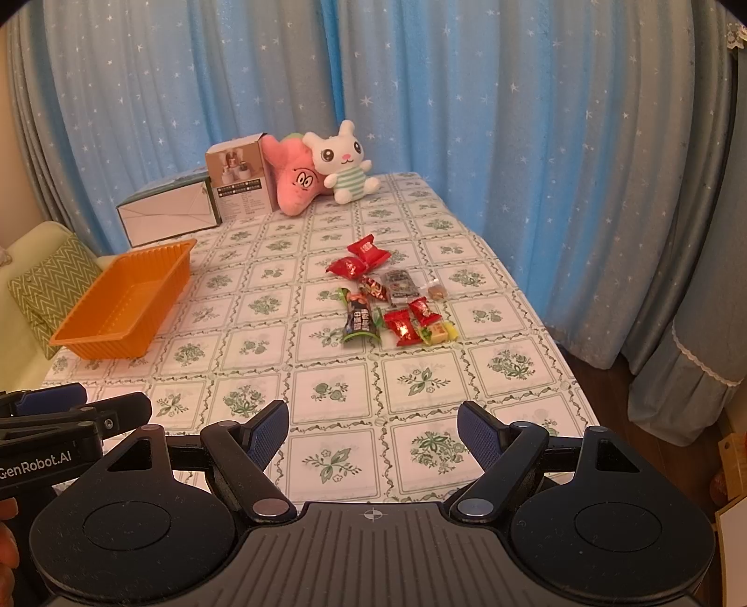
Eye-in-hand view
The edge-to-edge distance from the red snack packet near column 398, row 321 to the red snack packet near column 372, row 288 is 53 mm.
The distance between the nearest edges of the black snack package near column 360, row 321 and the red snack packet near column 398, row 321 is 12 mm.
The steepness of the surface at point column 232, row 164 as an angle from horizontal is 87 deg.
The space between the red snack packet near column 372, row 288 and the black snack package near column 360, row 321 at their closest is 10 mm.
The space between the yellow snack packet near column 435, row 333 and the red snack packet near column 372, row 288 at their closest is 81 mm.
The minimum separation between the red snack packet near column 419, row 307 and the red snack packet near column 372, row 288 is 46 mm.
